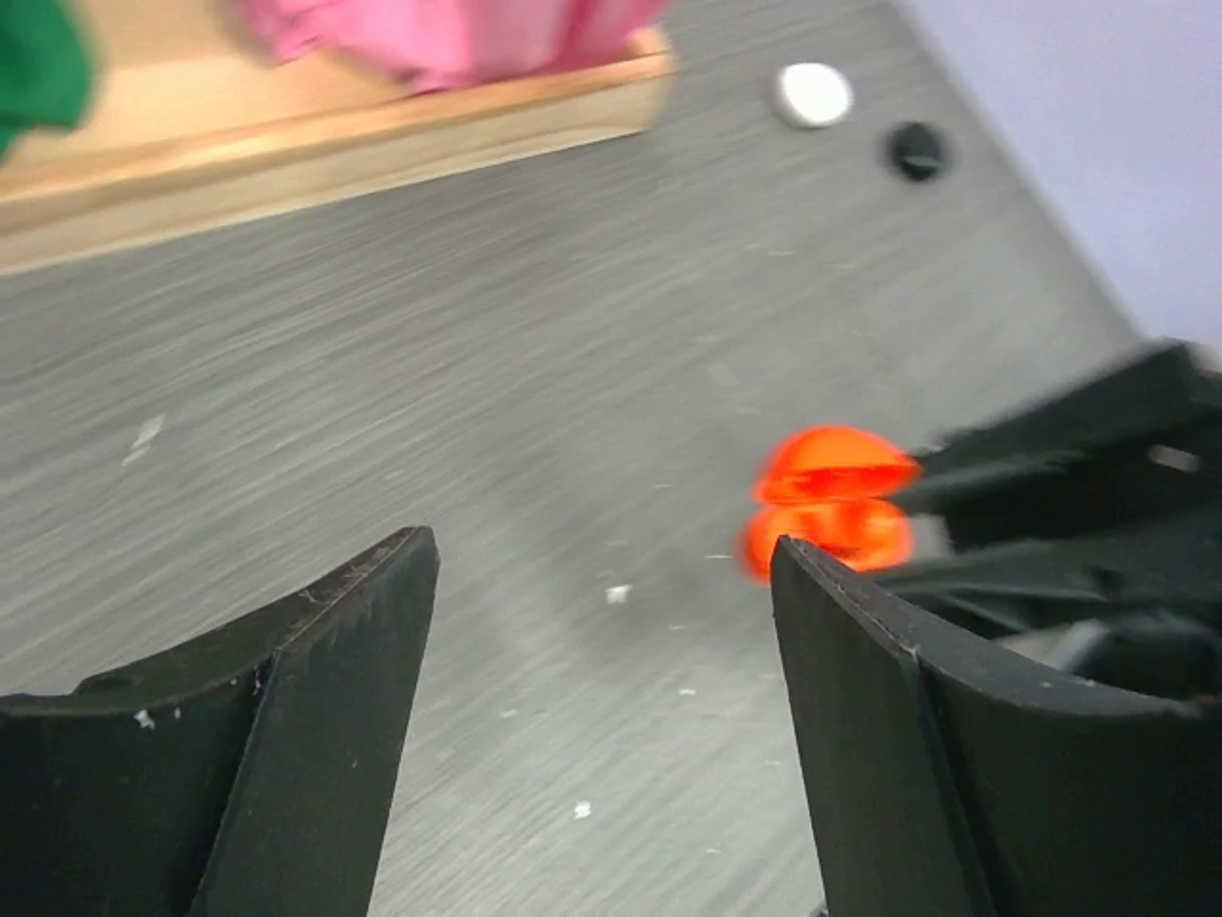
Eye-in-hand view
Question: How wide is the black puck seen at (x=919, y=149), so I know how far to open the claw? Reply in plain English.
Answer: For the black puck seen at (x=919, y=149), the width is 4.9 cm.

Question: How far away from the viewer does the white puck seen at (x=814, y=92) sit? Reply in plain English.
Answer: The depth of the white puck seen at (x=814, y=92) is 54.6 cm.

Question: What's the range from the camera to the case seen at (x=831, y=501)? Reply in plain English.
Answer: Looking through the camera, the case seen at (x=831, y=501) is about 21.6 cm away.

